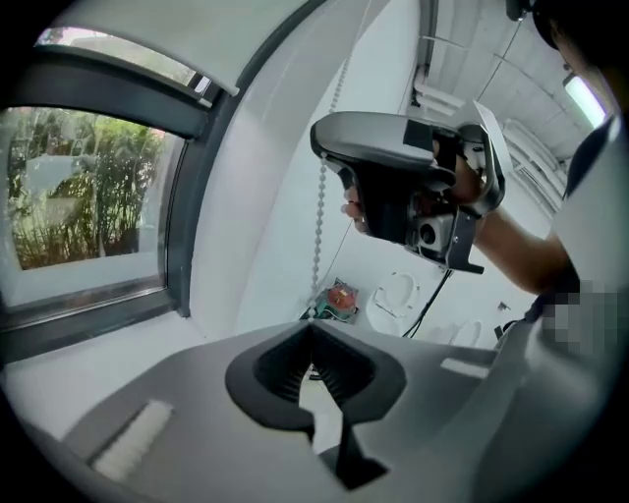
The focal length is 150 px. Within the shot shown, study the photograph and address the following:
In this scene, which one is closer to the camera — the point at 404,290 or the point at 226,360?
the point at 226,360

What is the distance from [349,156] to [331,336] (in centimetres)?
11.2

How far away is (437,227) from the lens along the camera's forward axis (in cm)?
9.1

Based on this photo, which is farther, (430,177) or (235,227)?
(235,227)

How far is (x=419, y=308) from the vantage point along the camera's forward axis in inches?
50.52

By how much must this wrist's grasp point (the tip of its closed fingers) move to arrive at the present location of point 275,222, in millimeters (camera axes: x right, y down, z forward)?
(-73, -101, 152)

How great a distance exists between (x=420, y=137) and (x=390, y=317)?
5.741 feet

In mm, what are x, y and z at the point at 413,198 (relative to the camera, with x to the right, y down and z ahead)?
(91, -45, 114)

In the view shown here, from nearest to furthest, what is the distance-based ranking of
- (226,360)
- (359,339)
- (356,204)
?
(226,360), (359,339), (356,204)

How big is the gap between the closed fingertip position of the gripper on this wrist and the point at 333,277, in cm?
147.7

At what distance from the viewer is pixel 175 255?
37.1 cm

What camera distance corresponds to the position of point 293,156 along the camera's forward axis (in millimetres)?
213

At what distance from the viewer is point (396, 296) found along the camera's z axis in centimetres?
136.1

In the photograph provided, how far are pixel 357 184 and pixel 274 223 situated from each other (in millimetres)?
185

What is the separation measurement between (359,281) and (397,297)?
43.4 centimetres

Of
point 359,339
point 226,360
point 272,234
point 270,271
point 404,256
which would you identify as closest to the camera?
point 226,360

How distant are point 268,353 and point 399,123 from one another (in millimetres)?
147

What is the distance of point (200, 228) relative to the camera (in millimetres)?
341

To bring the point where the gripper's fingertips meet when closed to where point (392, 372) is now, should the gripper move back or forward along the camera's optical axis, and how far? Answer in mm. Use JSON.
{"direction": "back", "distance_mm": 65}

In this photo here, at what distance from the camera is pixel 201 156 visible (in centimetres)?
26.6

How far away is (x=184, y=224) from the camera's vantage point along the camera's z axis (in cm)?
32.3

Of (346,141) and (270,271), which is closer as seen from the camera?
(346,141)

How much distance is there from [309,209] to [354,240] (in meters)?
1.196

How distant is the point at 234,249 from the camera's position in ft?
0.949

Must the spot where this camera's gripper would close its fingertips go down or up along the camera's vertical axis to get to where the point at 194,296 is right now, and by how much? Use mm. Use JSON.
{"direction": "down", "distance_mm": 107}

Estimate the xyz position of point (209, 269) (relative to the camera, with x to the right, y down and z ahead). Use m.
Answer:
(-0.266, 0.055, 0.343)

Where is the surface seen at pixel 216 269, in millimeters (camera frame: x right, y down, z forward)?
(-232, 51, 327)
